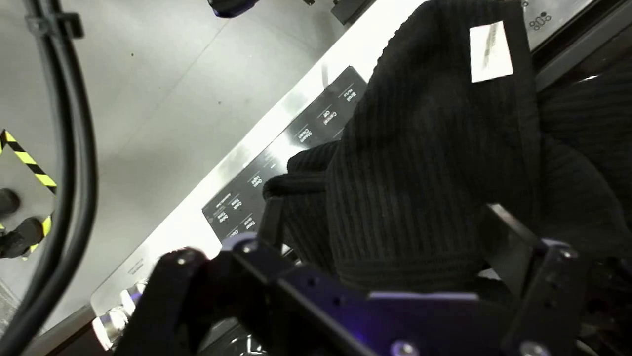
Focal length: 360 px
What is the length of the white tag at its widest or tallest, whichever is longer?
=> 1.5 inches
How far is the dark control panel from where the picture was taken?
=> 14.9 inches
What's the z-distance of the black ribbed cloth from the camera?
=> 9.8 inches
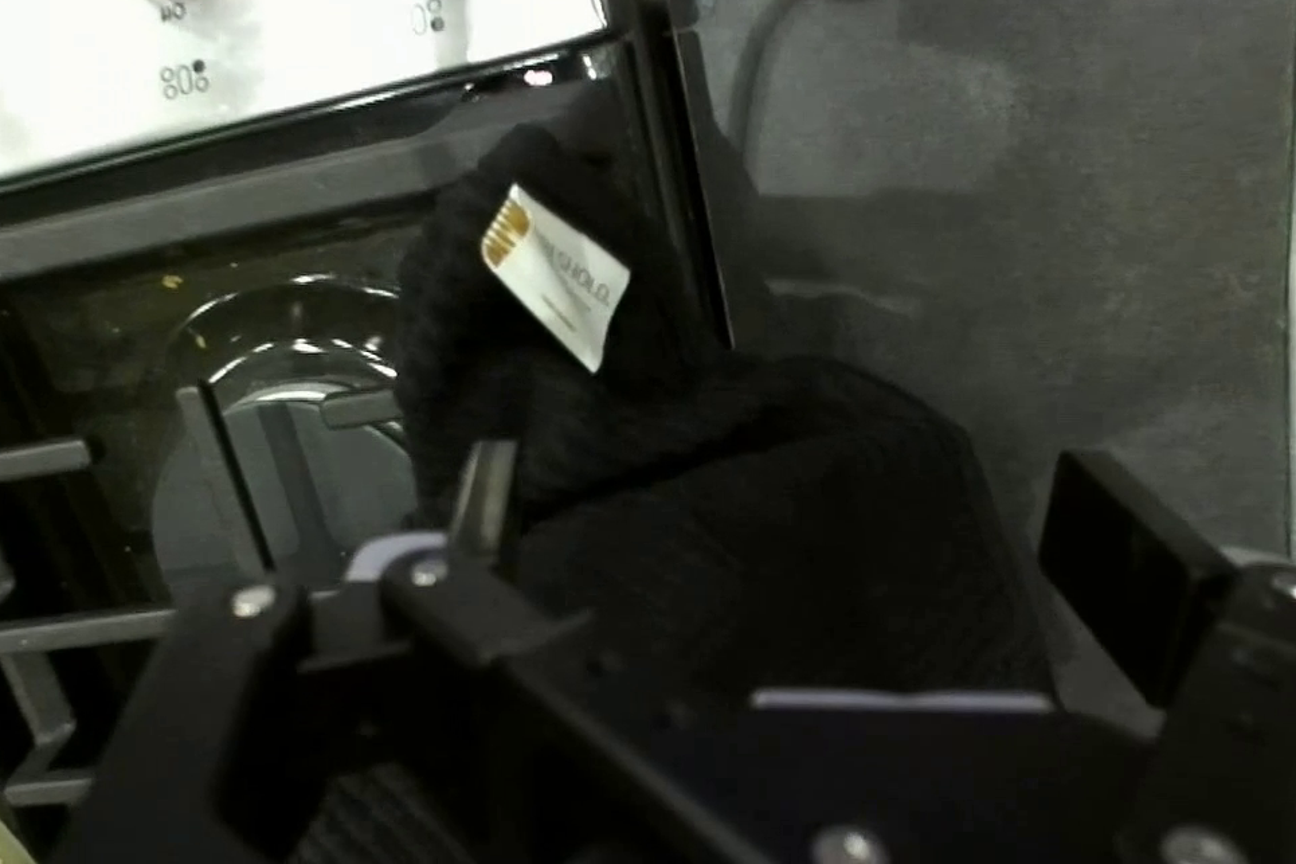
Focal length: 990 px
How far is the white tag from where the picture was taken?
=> 9.0 inches
